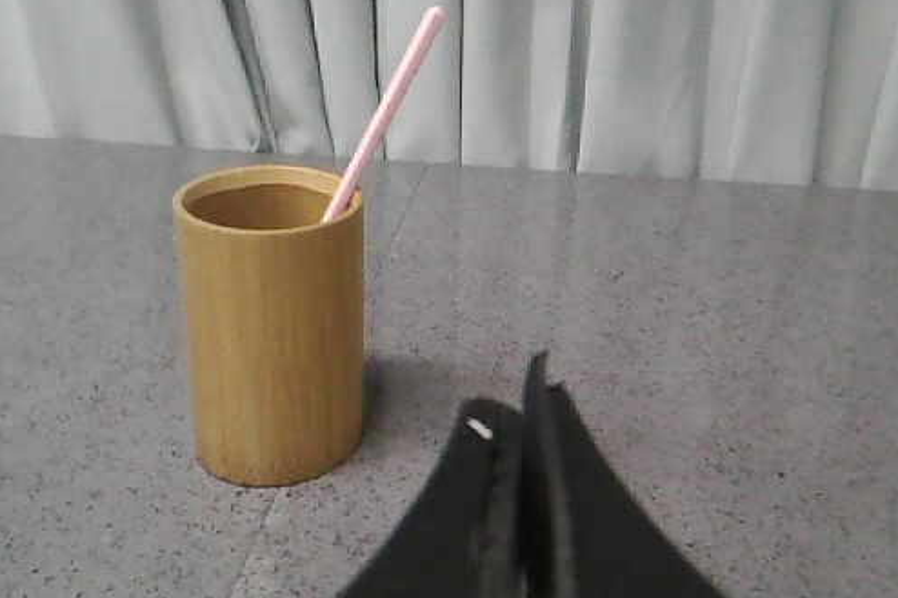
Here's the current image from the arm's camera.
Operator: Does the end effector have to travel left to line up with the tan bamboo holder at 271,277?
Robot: Yes
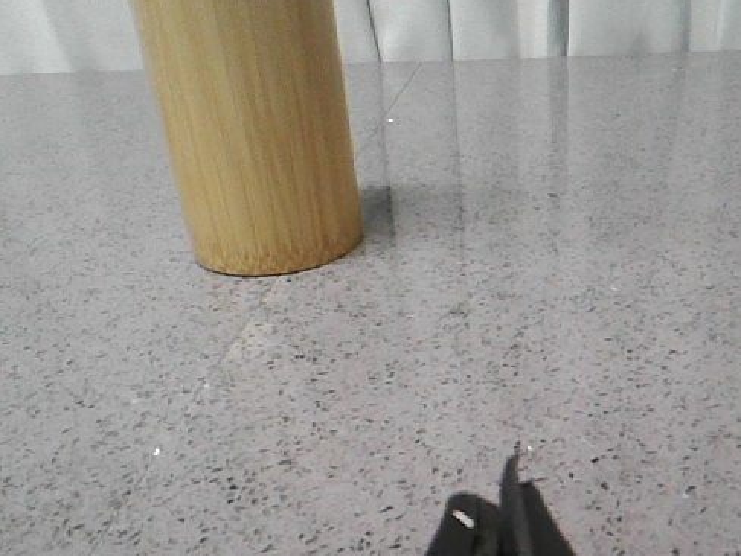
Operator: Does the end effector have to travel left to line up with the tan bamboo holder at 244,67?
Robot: Yes
